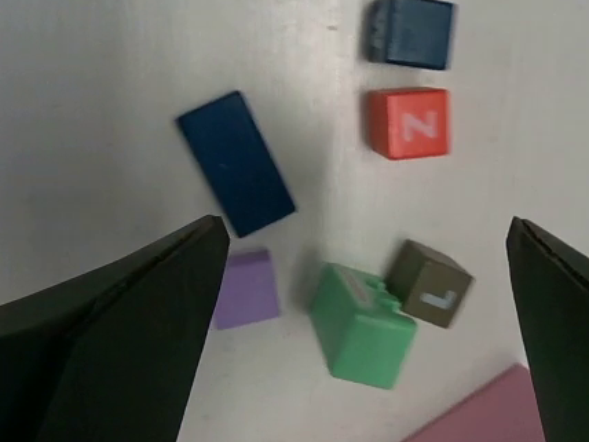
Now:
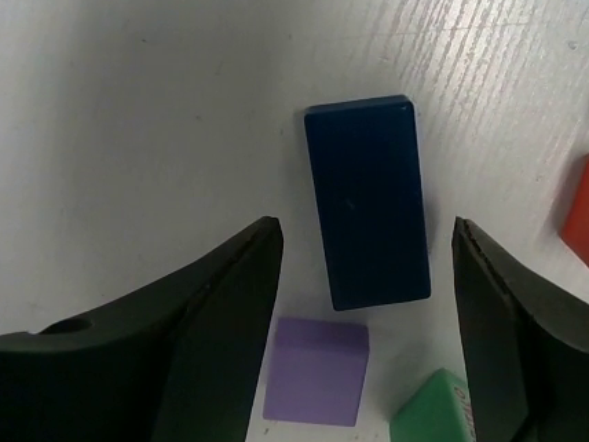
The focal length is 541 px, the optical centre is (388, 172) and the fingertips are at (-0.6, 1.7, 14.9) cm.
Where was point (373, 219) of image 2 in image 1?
[241, 170]
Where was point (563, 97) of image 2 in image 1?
[338, 60]
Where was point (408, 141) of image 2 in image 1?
[245, 115]
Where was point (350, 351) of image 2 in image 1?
[259, 267]
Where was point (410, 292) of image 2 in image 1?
[282, 210]
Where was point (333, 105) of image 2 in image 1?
[193, 107]
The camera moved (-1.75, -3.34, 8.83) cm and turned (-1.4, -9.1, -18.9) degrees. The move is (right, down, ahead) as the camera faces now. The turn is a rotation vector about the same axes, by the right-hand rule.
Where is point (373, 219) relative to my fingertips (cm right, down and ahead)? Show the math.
In image 1: (241, 170)
Lens distortion: small
Corrected for the turn = (241, 170) rotated by (1.4, 9.1, 18.9) degrees = (339, 125)
Parallax in y = 125 - 219 = -94 px
Pixels from centre = 125 - 172 = -47 px
Depth = (focal length * move down - pixels from centre * move ahead) / parallax = (541 * (-3.34) - (-47) * 8.83) / (-94) = (-1806.94 - (-415.01)) / (-94) = -1391.93 / (-94) = 14.8 cm
Right of the camera = (x - centre x) * depth / focal length = (373 - 388) * 14.8 / 541 = -0.4 cm
Down from the camera = (y - centre y) * depth / focal length = (219 - 172) * 14.8 / 541 = 1.3 cm
Offset = (right, down, depth) - fingertips = (-0.4, 1.3, 14.8) - (-0.6, 1.7, 14.9) = (0.2, -0.4, -0.1) cm
If I closed now, would that point be between the fingertips? yes
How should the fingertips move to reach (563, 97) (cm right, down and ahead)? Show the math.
In image 1: (338, 60)
Lens distortion: small
Corrected for the turn = (338, 60) rotated by (1.4, 9.1, 18.9) degrees = (464, 50)
Parallax in x = 464 - 563 = -99 px
Pixels from centre = 464 - 388 = 76 px
Depth = (focal length * move right - pixels from centre * move ahead) / parallax = (541 * (-1.75) - 76 * 8.83) / (-99) = (-946.75 - 671.08) / (-99) = -1617.83 / (-99) = 16.3 cm
Right of the camera = (x - centre x) * depth / focal length = (563 - 388) * 16.3 / 541 = 5.3 cm
Down from the camera = (y - centre y) * depth / focal length = (97 - 172) * 16.3 / 541 = -2.3 cm
Offset = (right, down, depth) - fingertips = (5.3, -2.3, 16.3) - (-0.6, 1.7, 14.9) = (5.9, -4.0, 1.4) cm
If I closed now, would that point be between the fingertips? no
